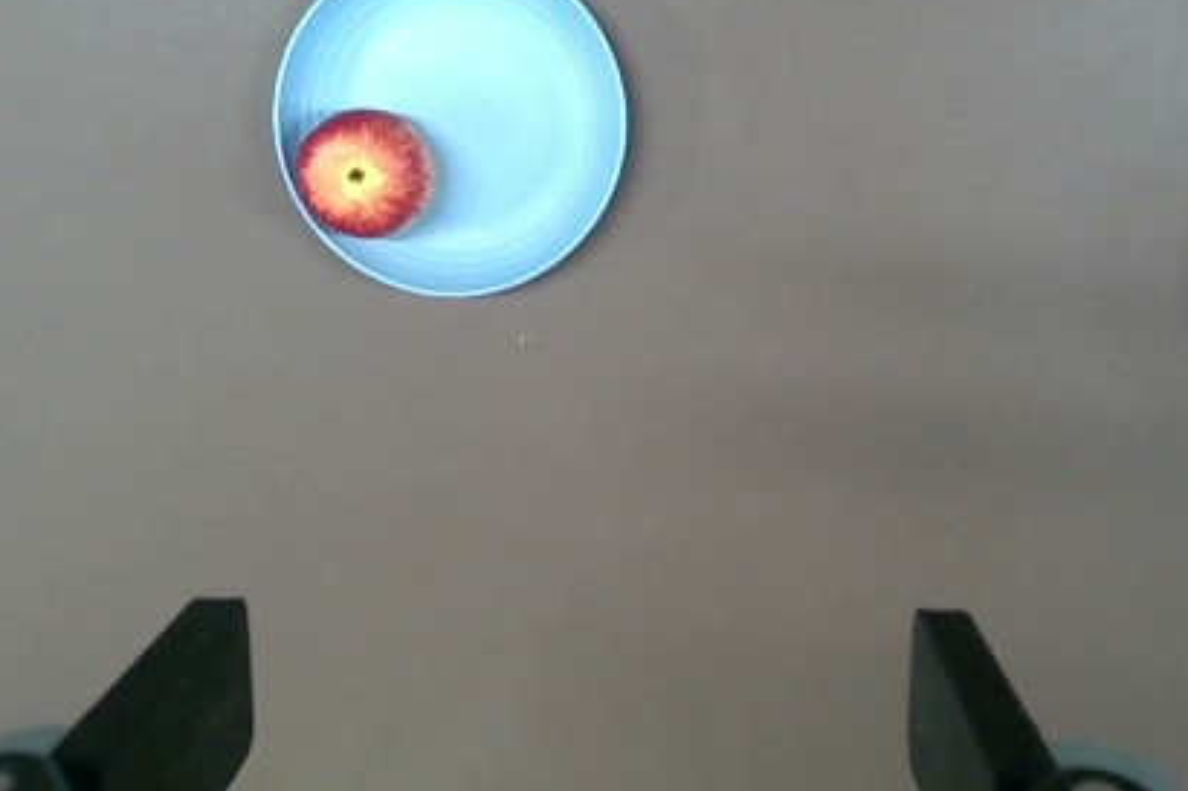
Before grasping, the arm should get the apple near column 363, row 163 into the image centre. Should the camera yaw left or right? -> left
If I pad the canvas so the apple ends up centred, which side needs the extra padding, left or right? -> left
